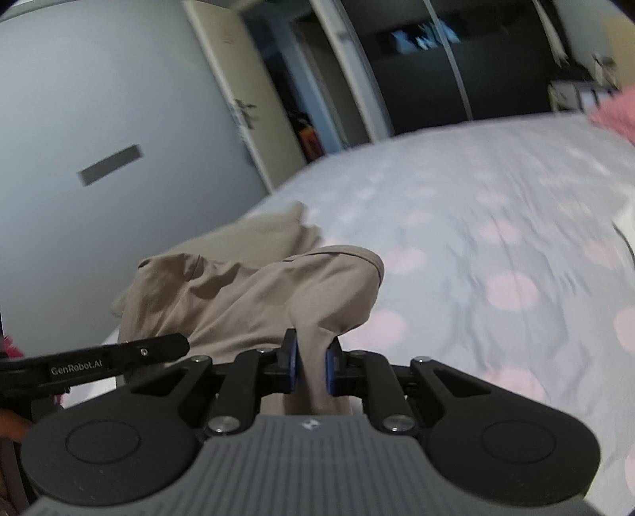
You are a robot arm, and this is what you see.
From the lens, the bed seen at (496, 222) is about 0.44 meters away.
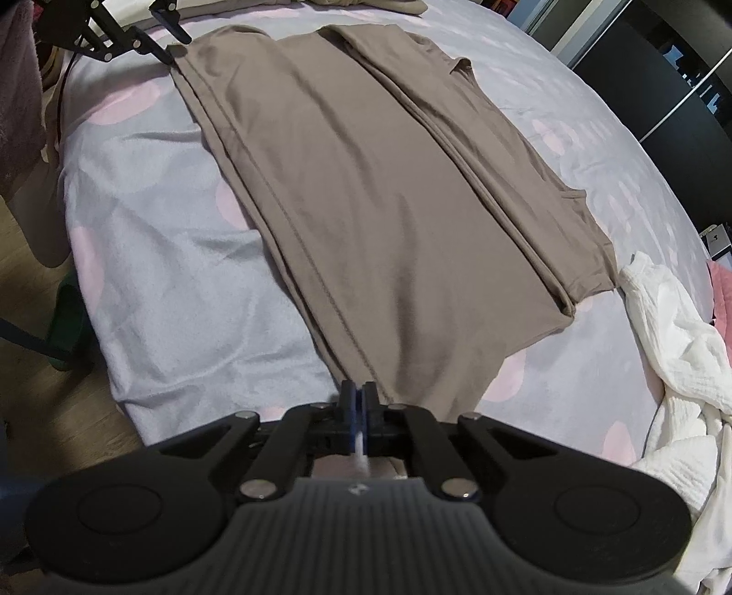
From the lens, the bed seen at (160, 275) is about 0.16 meters away.
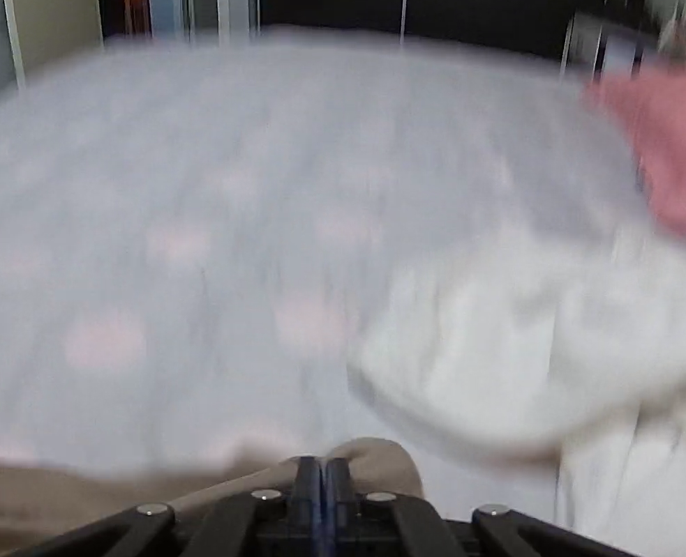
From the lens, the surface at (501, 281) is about 0.43 meters away.
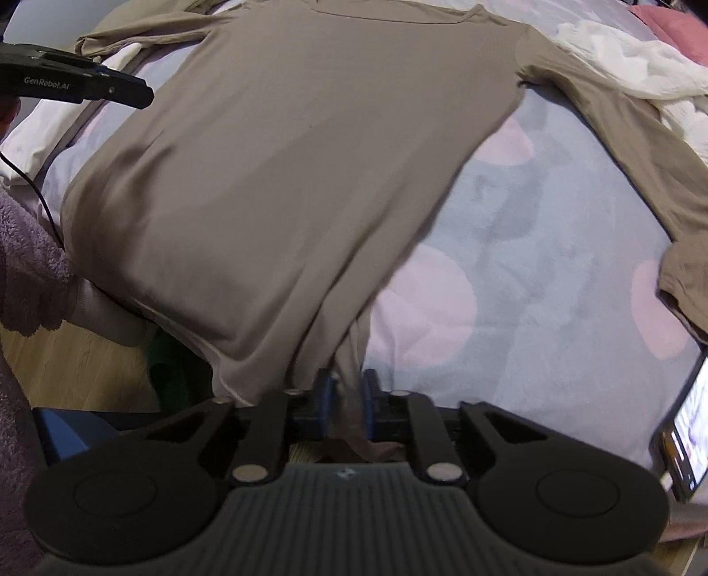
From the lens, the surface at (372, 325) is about 0.17 meters away.
